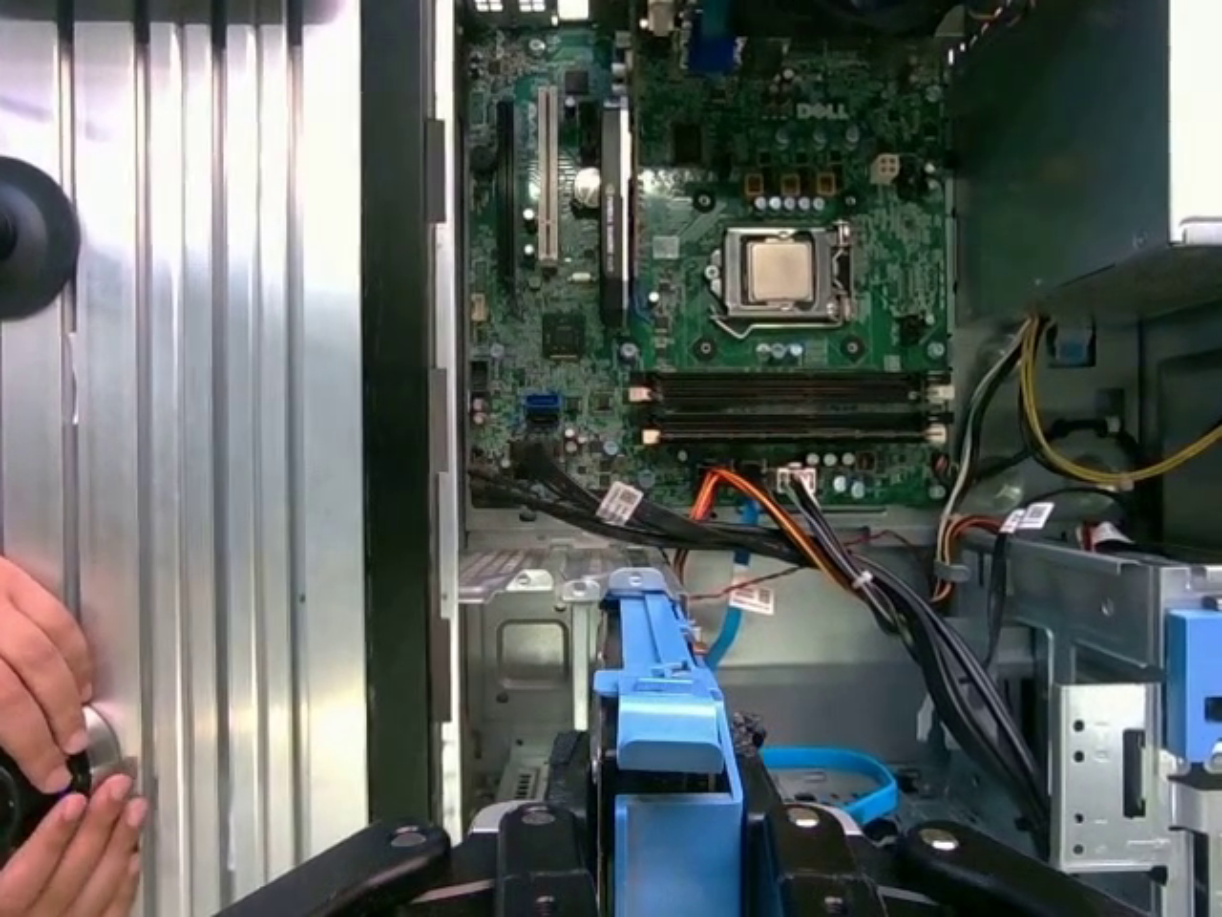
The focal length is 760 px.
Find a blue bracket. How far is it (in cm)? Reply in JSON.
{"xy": [1194, 631], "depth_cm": 23.1}
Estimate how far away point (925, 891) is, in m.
0.104
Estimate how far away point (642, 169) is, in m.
0.382
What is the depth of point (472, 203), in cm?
38.0
